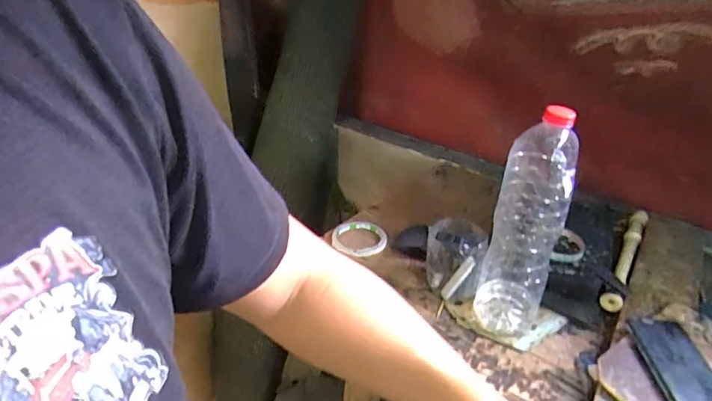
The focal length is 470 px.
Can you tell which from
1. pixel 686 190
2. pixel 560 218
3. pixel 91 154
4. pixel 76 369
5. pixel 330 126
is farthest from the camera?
pixel 330 126

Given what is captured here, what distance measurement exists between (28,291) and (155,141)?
0.284 feet

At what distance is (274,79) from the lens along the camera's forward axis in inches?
52.43

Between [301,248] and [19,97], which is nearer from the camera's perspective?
[19,97]

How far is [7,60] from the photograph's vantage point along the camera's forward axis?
6.29 inches

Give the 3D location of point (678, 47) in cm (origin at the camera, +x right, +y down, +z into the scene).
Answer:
(57.7, -27.4, 83.8)

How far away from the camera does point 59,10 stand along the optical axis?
17.5 cm

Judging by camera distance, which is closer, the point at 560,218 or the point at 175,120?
the point at 175,120

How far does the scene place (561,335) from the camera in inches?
26.51

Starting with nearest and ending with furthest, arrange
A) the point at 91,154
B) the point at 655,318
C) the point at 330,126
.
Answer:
the point at 91,154 < the point at 655,318 < the point at 330,126

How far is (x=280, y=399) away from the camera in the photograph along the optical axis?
1451mm

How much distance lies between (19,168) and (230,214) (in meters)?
0.138

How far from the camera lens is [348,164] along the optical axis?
1.264 m

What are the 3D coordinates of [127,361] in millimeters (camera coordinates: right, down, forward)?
(-89, 63, 182)

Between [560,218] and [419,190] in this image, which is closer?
[560,218]

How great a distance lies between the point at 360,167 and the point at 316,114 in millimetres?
182

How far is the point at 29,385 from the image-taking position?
0.143 m

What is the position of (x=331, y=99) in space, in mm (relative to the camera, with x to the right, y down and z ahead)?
(-62, -257, 1189)

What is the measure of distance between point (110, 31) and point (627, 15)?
100.0 cm

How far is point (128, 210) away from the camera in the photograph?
195 millimetres

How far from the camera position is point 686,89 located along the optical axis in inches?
33.53

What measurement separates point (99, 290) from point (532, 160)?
53.1 cm

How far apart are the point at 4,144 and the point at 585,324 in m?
0.732
